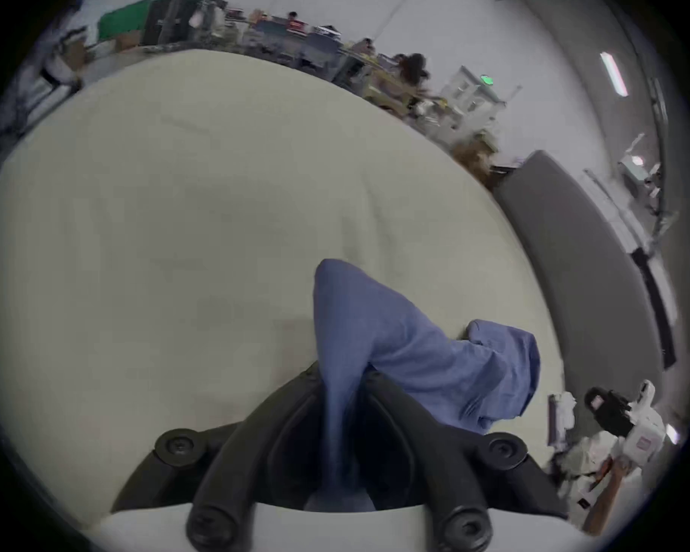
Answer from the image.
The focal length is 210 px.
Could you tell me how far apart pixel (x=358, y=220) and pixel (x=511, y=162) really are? 790.8 centimeters
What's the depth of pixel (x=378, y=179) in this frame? 41.0 centimeters
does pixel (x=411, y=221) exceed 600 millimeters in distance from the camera no
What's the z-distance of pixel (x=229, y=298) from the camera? 17.4 centimeters
